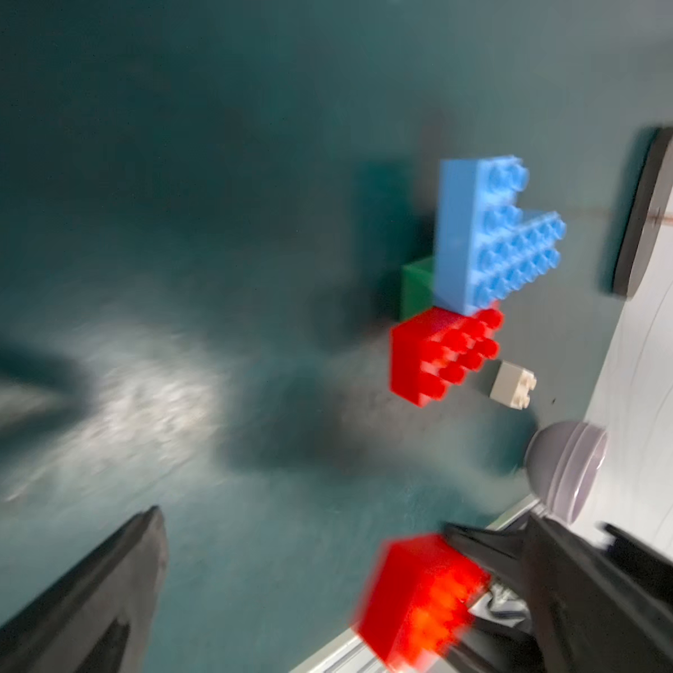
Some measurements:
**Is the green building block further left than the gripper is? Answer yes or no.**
No.

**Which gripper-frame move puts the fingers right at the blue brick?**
0.067m to the right, 0.041m up, 0.105m forward.

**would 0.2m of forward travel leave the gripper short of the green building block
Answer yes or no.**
No.

